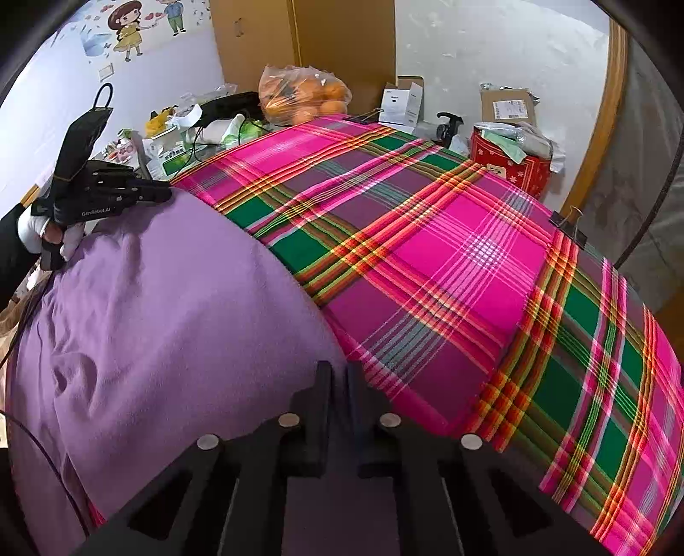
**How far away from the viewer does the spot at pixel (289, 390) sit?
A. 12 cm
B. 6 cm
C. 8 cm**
A. 12 cm

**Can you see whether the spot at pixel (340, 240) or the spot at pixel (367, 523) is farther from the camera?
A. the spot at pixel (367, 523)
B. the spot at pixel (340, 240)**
B. the spot at pixel (340, 240)

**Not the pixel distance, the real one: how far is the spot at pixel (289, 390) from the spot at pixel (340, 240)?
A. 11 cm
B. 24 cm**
A. 11 cm

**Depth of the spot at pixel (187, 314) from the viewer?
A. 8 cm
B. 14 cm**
B. 14 cm

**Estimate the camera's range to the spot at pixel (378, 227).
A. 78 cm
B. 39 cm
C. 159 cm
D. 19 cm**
D. 19 cm

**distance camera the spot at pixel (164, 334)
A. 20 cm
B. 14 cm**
B. 14 cm

